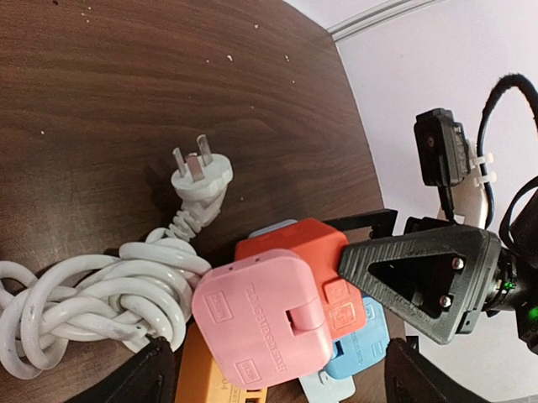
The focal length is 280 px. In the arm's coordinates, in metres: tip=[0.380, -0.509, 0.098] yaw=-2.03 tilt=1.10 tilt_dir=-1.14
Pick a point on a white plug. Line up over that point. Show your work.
White plug: at (200, 180)
Spot straight below the gripper: (220, 345)
Gap right in the image ≈ -0.006 m
Gap up in the image ≈ 0.082 m
Image right, in the arm's axes = (cos(yaw), sin(yaw)) = (cos(-2.03), sin(-2.03)) = (-0.443, -0.896)
Image up, in the arm's axes = (-sin(yaw), cos(yaw)) = (0.896, -0.443)
Move = gap right × image right + gap up × image up = -0.006 × (-0.443, -0.896) + 0.082 × (0.896, -0.443) = (0.076, -0.031) m
Target = tip + move = (0.380, -0.509) + (0.076, -0.031) = (0.456, -0.540) m
Length of the move = √(0.076² + (-0.031)²) = 0.082 m
Lined up already (within 0.02 m)? 0.082 ≥ 0.02, so no
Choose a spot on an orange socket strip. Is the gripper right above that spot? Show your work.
Orange socket strip: at (313, 239)
Spot straight below the gripper: (220, 345)
Gap right in the image ≈ 0.030 m
Gap up in the image ≈ 0.050 m
Image right, in the arm's axes = (cos(yaw), sin(yaw)) = (cos(-2.03), sin(-2.03)) = (-0.443, -0.896)
Image up, in the arm's axes = (-sin(yaw), cos(yaw)) = (0.896, -0.443)
Move = gap right × image right + gap up × image up = 0.030 × (-0.443, -0.896) + 0.050 × (0.896, -0.443) = (0.032, -0.049) m
Target = tip + move = (0.380, -0.509) + (0.032, -0.049) = (0.412, -0.558) m
Length of the move = √(0.032² + (-0.049)²) = 0.059 m
Lined up (within 0.02 m)? 0.059 ≥ 0.02, so no
